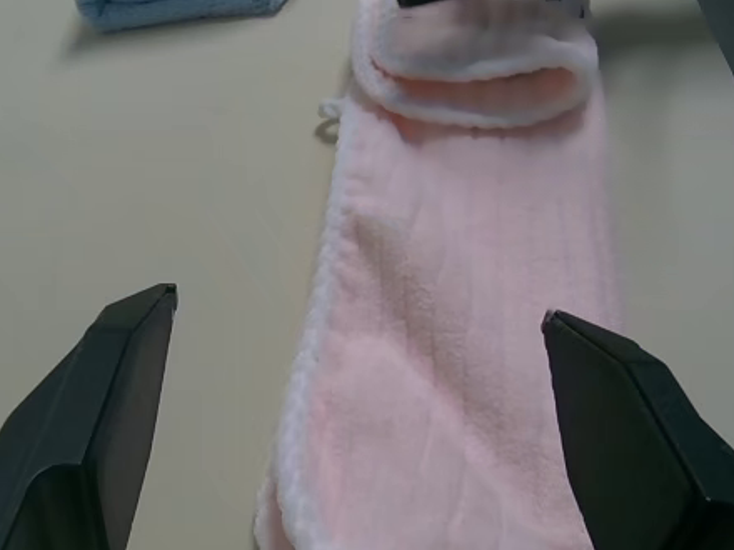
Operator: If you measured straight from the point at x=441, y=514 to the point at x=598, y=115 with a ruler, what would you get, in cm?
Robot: 20.0cm
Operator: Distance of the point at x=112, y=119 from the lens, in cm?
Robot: 38.9cm
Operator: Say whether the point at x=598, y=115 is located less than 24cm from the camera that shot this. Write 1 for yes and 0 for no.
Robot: 0
